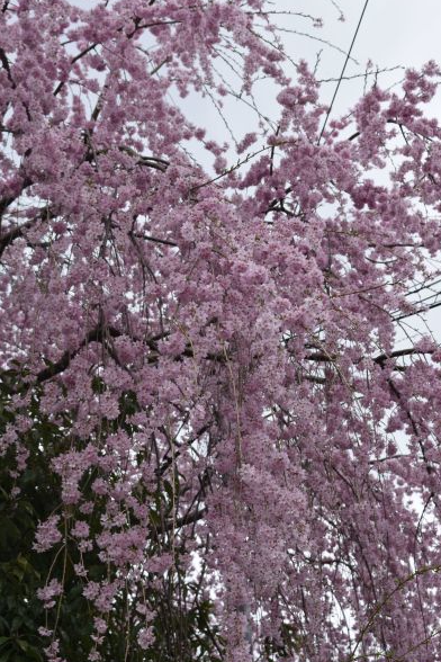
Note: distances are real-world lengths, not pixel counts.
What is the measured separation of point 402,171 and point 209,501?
2.50m

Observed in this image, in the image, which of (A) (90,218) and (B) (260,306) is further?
(A) (90,218)

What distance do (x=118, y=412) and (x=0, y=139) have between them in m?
2.04

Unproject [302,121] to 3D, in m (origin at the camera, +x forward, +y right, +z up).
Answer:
(4.23, 0.40, 1.03)

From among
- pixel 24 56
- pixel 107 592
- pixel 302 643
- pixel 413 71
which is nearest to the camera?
pixel 107 592

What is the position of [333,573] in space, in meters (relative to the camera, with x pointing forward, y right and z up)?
(4.14, 0.54, -1.17)

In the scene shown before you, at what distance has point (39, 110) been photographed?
365 centimetres

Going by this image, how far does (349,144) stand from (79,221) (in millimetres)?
1676

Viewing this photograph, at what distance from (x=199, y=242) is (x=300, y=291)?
16.2 inches

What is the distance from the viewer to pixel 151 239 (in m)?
3.78

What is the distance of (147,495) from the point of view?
10.1 ft

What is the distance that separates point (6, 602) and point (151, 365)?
36.3 inches

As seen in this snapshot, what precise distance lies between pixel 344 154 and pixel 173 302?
1.70 m

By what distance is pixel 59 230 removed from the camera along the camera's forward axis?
11.3ft

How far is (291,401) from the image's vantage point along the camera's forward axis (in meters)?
2.77

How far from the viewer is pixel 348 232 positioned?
4.09 m

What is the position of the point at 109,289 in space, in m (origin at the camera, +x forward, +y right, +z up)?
(3.04, -0.39, 0.15)

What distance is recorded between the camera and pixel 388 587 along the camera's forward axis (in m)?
3.50

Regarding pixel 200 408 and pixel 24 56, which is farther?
pixel 24 56

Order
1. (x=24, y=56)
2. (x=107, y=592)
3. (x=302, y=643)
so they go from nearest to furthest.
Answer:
(x=107, y=592), (x=302, y=643), (x=24, y=56)

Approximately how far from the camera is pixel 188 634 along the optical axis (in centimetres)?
272

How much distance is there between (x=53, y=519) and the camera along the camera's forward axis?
2643 mm

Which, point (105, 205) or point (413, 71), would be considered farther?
point (413, 71)
